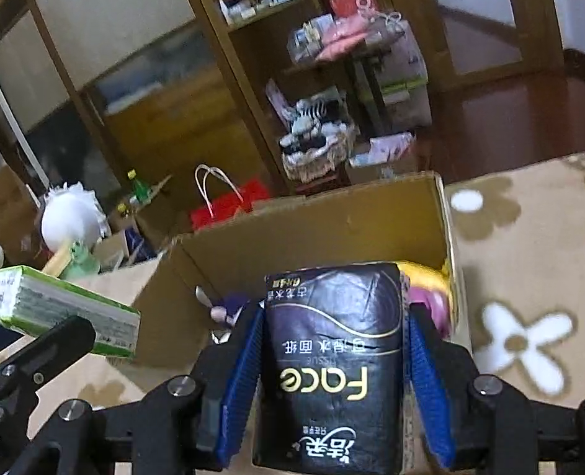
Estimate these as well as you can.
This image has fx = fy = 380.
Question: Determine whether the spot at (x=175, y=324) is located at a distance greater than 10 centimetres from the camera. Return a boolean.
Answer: True

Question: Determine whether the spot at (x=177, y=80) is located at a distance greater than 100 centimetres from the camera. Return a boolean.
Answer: True

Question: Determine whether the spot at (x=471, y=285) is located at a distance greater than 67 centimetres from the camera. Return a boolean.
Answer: False

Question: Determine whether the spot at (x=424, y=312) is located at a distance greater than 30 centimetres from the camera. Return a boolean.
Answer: False

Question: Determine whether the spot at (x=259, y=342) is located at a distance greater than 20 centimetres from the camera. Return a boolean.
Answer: False

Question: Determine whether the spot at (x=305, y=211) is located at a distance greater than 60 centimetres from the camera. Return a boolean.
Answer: False

